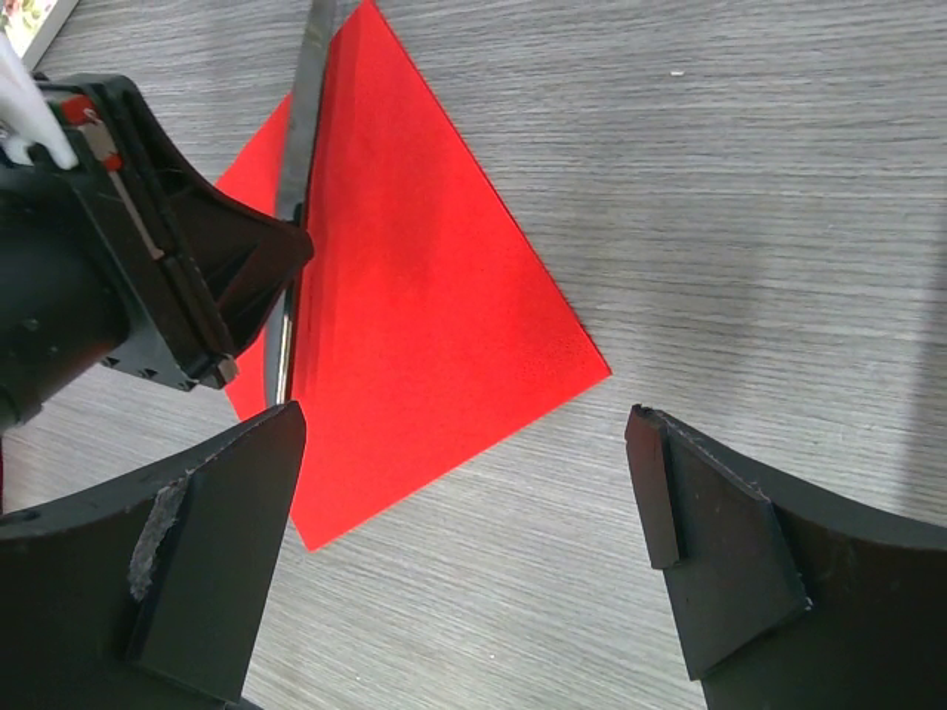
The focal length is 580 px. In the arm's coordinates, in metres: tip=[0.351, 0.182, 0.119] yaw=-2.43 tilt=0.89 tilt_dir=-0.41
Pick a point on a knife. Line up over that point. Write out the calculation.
Knife: pixel (317, 36)
Going straight down, the gripper lands at: (585, 376)
Offset right in the picture ≈ -0.134 m
Offset up in the picture ≈ 0.157 m
Picture right, in the arm's axes = (cos(yaw), sin(yaw)) = (cos(-2.43), sin(-2.43)) = (-0.757, -0.653)
Picture up, in the arm's axes = (-sin(yaw), cos(yaw)) = (0.653, -0.757)
Move = offset right × picture right + offset up × picture up = -0.134 × (-0.757, -0.653) + 0.157 × (0.653, -0.757) = (0.204, -0.031) m
Target = tip + move = (0.351, 0.182) + (0.204, -0.031) = (0.555, 0.151) m
Length of the move = √(0.204² + (-0.031)²) = 0.206 m
Lined up to begin with (within 0.02 m)? 0.206 ≥ 0.02, so no
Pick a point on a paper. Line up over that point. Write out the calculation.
Paper: pixel (441, 340)
Going straight down, the gripper lands at: (585, 376)
Offset right in the picture ≈ -0.069 m
Offset up in the picture ≈ 0.012 m
Picture right, in the arm's axes = (cos(yaw), sin(yaw)) = (cos(-2.43), sin(-2.43)) = (-0.757, -0.653)
Picture up, in the arm's axes = (-sin(yaw), cos(yaw)) = (0.653, -0.757)
Move = offset right × picture right + offset up × picture up = -0.069 × (-0.757, -0.653) + 0.012 × (0.653, -0.757) = (0.060, 0.036) m
Target = tip + move = (0.351, 0.182) + (0.060, 0.036) = (0.411, 0.218) m
Length of the move = √(0.060² + 0.036²) = 0.070 m
Lined up to begin with (within 0.02 m)? 0.070 ≥ 0.02, so no
